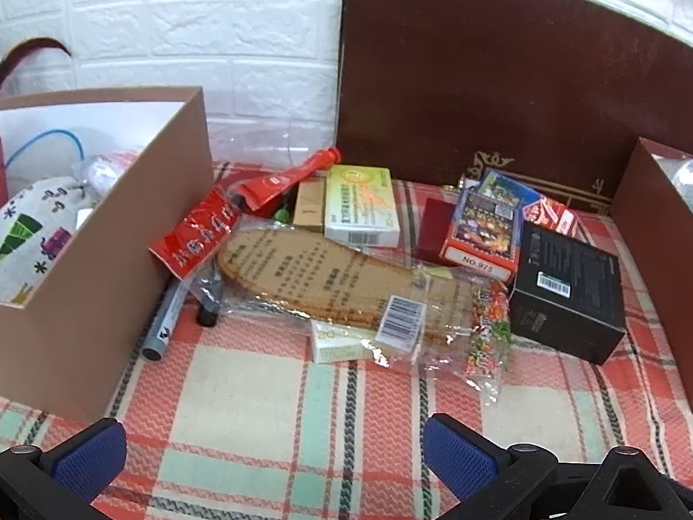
**Question:** Measured horizontally, which side edge of the photo is a longer distance from the brown box at (56,353): right or left?
**Answer:** Right

**Question:** Does the red packet at (196,237) fall inside the left half of the frame?
**Answer:** Yes

